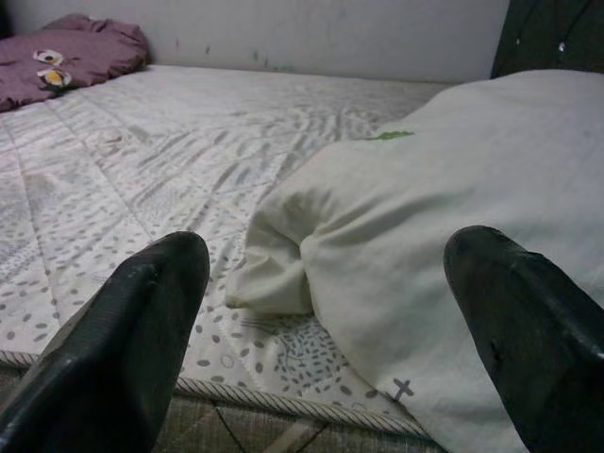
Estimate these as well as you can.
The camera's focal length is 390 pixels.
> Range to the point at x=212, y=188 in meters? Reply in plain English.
By my estimate, the point at x=212, y=188 is 0.53m from the camera.
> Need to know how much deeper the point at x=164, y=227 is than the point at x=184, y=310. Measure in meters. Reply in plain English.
The distance from the camera to the point at x=164, y=227 exceeds that to the point at x=184, y=310 by 0.34m.
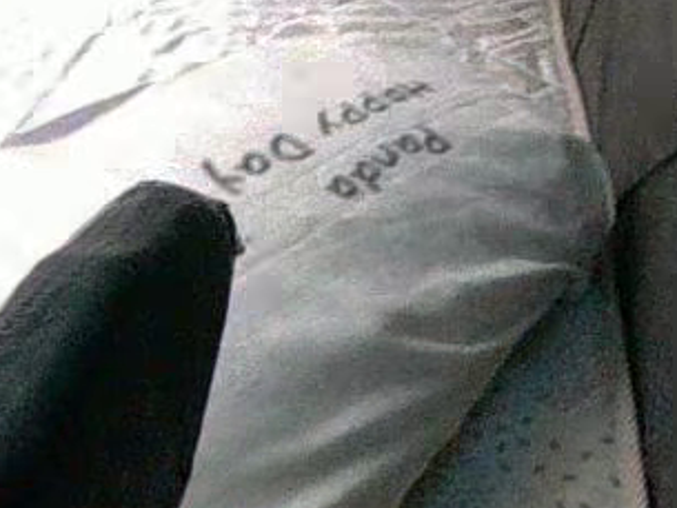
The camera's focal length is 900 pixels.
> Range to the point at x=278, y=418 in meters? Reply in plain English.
By my estimate, the point at x=278, y=418 is 0.38m from the camera.
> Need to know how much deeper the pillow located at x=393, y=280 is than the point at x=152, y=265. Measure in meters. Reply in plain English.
The distance from the camera to the pillow located at x=393, y=280 exceeds that to the point at x=152, y=265 by 0.35m.
